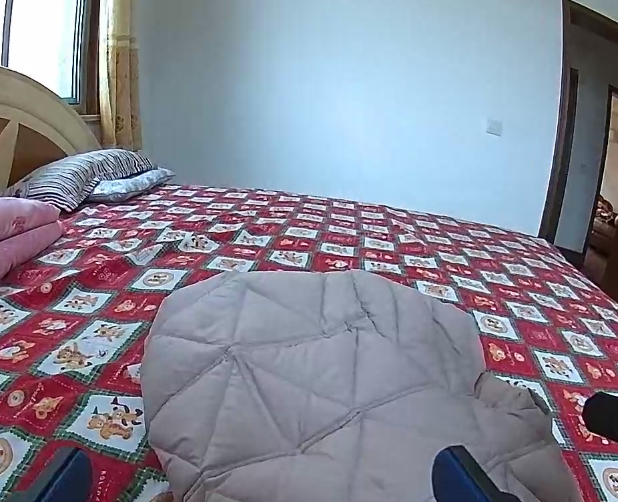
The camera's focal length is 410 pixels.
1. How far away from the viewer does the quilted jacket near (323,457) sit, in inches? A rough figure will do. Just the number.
8
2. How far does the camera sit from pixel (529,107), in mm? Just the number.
2173
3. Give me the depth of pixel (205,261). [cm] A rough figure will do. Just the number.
76
